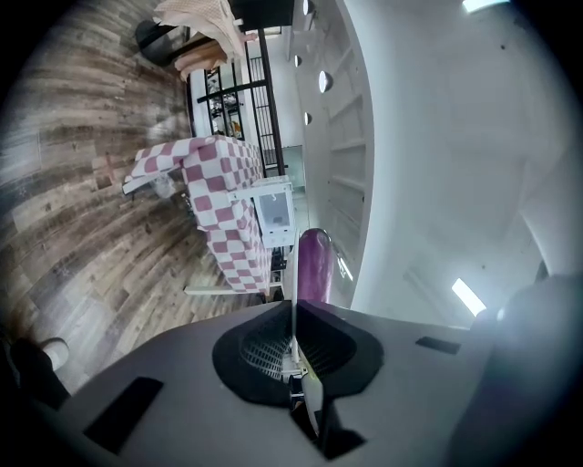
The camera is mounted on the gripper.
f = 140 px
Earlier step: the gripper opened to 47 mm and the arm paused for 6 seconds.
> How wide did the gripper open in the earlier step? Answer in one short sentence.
The gripper opened to 47 mm.
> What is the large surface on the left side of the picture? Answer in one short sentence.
It is a floor with a wood-plank look.
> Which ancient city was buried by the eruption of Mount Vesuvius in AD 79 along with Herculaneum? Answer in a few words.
The Roman city of Pompeii
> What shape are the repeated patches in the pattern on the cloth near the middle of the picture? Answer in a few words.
Squares, like a checkerboard
> Distance of the spot at (314, 339) from the lens, in cm? Digits only.
7.9
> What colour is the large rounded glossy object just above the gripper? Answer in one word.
Purple
> Report the point-to-point distance between the spot near (313, 259) and the spot at (240, 179). (Unit: cm) Digits only.
71.8
